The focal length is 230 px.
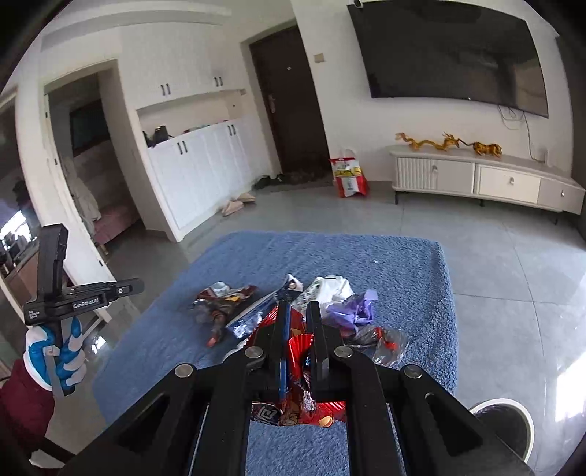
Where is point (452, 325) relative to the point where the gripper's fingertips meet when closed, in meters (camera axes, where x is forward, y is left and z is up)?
(0.123, -0.219, -0.071)

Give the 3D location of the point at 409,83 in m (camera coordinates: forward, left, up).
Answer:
(1.159, -0.813, 1.207)

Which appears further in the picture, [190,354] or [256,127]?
[256,127]

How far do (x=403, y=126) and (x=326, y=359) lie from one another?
6.095 ft

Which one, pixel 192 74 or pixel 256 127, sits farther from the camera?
pixel 256 127

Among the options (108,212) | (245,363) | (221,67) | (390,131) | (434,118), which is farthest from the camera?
(108,212)

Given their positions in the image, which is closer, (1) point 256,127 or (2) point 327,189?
(2) point 327,189

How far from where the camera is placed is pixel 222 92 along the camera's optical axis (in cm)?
210.3

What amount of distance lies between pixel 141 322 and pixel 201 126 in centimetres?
238.0

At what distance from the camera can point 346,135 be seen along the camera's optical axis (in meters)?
1.733

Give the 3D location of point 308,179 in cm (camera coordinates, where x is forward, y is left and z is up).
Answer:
(243.5, -12.3, 78.0)

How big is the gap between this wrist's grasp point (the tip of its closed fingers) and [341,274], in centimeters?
28.8

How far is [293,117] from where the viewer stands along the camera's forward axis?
95.59 inches

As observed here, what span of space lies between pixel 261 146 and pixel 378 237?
2589mm

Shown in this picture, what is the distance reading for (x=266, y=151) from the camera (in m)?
2.665

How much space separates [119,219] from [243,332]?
3.518 m

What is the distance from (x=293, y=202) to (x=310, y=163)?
950mm

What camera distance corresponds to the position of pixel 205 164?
2089 mm

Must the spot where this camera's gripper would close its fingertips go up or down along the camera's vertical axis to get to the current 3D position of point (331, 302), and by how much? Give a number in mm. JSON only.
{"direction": "down", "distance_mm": 34}

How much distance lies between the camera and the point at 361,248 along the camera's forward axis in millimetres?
455

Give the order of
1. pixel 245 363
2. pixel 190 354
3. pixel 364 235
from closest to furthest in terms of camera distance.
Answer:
pixel 245 363, pixel 190 354, pixel 364 235

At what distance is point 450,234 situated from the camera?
1.137 m

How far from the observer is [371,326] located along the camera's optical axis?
27.7 centimetres

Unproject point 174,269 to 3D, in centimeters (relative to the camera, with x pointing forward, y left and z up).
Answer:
(156.5, 96.0, -15.5)

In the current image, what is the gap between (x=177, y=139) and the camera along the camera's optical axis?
1740mm

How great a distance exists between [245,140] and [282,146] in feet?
1.635

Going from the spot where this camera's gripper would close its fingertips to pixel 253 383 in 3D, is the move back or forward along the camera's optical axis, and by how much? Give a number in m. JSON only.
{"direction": "back", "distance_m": 0.062}
